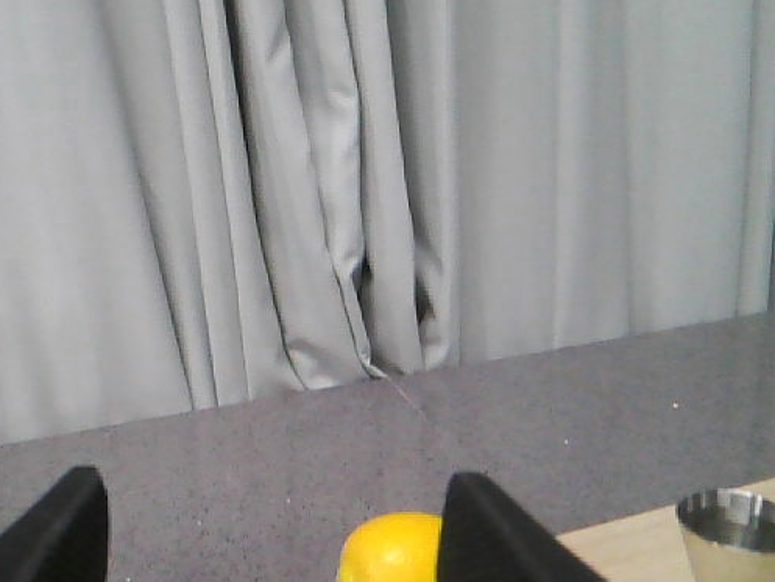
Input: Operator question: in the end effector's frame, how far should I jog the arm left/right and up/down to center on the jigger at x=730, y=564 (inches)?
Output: 7.4in to the right / 5.5in down.
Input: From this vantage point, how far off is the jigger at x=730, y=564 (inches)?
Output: 12.5in.
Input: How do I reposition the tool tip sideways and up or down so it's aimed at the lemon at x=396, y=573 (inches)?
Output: 2.6in to the right / 8.1in down.
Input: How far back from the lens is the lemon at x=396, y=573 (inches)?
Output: 16.1in.
